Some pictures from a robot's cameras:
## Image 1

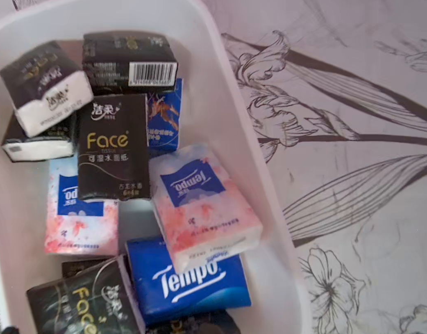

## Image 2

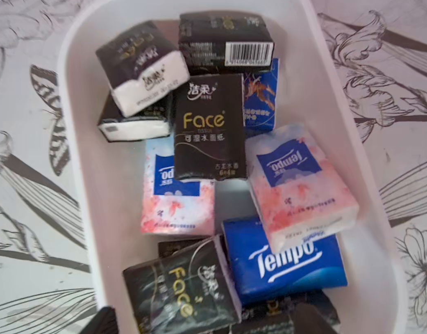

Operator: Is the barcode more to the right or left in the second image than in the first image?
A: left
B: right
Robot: B
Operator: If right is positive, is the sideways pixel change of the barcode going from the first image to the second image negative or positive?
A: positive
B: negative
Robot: A
